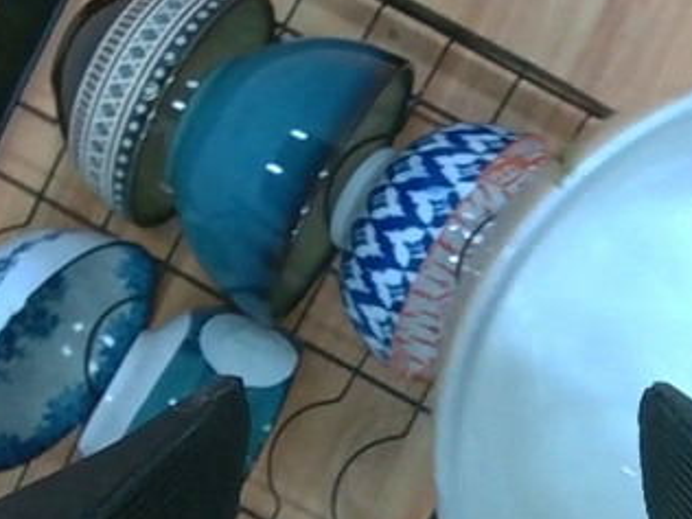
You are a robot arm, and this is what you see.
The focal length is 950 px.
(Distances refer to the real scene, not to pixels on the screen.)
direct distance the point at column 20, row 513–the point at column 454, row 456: 7.1cm
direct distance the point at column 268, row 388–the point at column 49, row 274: 9.8cm
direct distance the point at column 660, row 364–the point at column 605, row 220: 3.8cm
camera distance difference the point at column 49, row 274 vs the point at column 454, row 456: 24.4cm
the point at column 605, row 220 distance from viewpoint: 17.5cm
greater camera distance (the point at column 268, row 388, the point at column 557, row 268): the point at column 268, row 388
